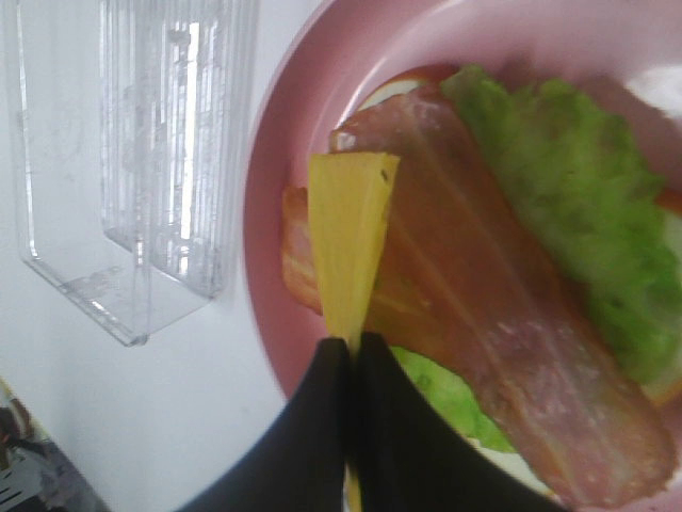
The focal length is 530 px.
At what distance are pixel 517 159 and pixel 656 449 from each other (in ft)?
0.265

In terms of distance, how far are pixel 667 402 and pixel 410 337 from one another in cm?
7.4

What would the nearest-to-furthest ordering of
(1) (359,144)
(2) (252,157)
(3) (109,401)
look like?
1. (1) (359,144)
2. (2) (252,157)
3. (3) (109,401)

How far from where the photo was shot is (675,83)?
0.457 ft

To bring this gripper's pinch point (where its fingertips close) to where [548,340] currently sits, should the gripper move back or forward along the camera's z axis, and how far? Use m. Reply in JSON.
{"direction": "forward", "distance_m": 0.024}

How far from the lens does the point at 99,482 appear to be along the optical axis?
1.491 ft

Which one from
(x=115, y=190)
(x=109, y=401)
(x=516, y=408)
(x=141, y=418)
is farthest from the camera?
(x=109, y=401)

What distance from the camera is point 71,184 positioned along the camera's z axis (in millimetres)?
355

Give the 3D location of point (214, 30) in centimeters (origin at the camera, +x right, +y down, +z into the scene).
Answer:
(-6.0, -9.8, 25.4)

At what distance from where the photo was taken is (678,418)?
0.158 meters

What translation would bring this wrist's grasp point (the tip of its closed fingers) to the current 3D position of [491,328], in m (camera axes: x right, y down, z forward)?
(0.044, -0.005, 0.035)

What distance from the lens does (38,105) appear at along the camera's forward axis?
319 mm

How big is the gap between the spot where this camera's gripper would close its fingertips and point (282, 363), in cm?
11.2

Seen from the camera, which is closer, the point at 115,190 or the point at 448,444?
the point at 448,444

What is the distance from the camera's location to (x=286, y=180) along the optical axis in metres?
0.222

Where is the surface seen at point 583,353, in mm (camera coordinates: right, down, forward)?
(62, 30, 138)

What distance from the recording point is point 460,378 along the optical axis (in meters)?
0.174

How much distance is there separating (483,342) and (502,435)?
31 millimetres

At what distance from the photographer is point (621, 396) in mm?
134

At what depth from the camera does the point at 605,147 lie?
13.4 centimetres

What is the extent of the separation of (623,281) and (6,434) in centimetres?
124.6

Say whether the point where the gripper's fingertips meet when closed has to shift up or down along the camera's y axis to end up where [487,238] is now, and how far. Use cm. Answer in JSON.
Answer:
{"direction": "up", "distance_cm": 3.1}

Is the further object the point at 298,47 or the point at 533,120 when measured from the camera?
the point at 298,47

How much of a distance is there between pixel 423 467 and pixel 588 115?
10.3cm

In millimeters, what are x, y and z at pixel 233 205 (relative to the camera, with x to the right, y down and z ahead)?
(-55, -16, 272)

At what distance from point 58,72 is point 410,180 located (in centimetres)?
28.2

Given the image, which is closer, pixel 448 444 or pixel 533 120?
pixel 448 444
